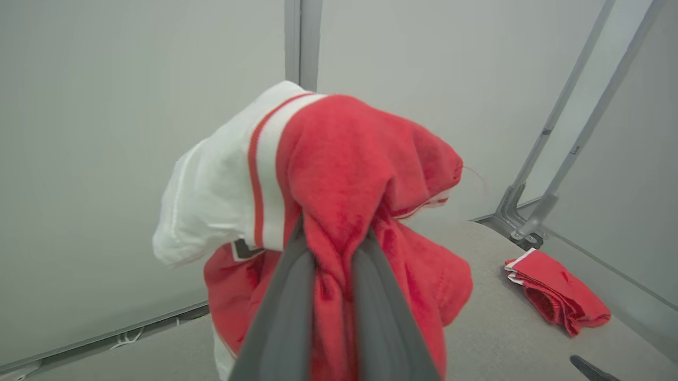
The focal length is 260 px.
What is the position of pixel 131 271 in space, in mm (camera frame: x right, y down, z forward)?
(-481, 206, 580)

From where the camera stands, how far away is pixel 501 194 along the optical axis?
1.095 metres

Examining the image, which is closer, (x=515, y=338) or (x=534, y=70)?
(x=515, y=338)

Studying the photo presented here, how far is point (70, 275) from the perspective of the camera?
20.66 inches

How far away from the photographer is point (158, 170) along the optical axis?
49.7 centimetres

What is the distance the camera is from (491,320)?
440 mm

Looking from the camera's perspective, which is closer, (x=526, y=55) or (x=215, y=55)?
(x=215, y=55)

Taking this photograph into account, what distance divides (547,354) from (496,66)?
68.0 centimetres

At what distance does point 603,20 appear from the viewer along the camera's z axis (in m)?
0.724

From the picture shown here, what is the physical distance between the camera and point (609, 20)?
0.722 metres

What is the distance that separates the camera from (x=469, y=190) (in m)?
0.972

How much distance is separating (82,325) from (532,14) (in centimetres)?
138.8

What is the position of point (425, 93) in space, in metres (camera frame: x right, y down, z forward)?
(0.219, -0.227, 0.659)

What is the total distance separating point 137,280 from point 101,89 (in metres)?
0.442

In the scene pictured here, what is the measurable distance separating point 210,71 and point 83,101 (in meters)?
0.204

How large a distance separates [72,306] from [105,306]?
0.065 m

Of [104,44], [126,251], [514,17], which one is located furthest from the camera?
[514,17]

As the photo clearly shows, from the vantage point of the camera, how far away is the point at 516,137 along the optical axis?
0.922 m

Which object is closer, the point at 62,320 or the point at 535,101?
the point at 62,320

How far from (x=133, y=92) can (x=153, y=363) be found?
1.393 ft

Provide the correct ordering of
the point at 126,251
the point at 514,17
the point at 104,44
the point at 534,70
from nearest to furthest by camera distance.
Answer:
the point at 104,44 < the point at 126,251 < the point at 514,17 < the point at 534,70

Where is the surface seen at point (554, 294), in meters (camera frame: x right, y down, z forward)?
(0.398, 0.209, 0.465)

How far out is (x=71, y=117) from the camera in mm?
400
